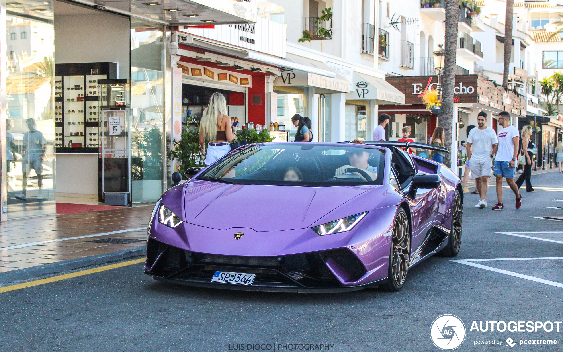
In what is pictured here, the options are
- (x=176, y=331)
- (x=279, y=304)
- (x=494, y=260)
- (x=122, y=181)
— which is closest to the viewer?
(x=176, y=331)

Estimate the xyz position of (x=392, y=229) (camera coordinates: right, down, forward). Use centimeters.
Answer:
(84, 41, 486)

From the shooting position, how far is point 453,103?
19.9 metres

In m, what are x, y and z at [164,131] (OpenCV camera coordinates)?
(-2.33, -0.88, 12.73)

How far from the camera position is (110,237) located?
25.3ft

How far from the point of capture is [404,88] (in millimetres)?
27969

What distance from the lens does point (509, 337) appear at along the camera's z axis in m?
3.88

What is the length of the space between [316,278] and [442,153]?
14944 mm

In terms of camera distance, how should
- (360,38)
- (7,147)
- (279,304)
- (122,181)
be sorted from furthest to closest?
(360,38), (122,181), (7,147), (279,304)

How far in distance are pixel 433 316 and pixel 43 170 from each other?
756 cm

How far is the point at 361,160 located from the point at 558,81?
72.1 meters

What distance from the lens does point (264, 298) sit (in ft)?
15.4

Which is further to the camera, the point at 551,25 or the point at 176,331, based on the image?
the point at 551,25

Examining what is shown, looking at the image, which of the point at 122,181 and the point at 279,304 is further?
the point at 122,181

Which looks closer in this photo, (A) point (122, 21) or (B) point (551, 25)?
(A) point (122, 21)

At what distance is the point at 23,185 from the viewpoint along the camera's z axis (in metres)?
9.73

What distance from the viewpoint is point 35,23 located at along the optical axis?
32.8ft

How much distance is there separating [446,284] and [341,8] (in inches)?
778

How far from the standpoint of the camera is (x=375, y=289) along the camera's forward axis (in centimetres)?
509

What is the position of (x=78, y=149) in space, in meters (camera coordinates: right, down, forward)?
(-4.02, -0.53, 12.73)

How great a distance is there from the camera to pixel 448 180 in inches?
281

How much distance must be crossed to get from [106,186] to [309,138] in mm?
4290

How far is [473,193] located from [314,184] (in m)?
13.3
